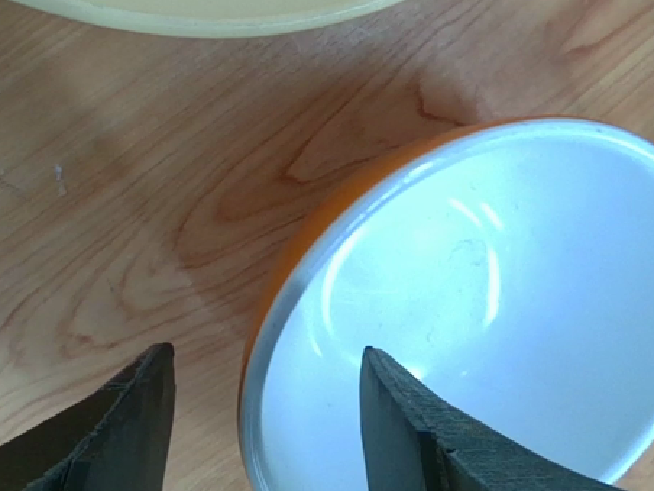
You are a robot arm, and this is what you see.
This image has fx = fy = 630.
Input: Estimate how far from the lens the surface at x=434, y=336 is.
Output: Around 189 millimetres
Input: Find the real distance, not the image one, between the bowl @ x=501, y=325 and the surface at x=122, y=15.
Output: Around 135 millimetres
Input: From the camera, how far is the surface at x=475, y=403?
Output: Around 185 millimetres
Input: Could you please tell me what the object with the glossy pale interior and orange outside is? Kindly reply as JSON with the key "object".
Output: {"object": "bowl"}
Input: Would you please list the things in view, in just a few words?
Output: Bowl, cream rounded edge, wooden surface, gripper fingers.
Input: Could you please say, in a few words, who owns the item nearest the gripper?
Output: Sorry, the photo can't tell.
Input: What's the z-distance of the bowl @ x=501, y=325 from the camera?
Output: Around 189 millimetres
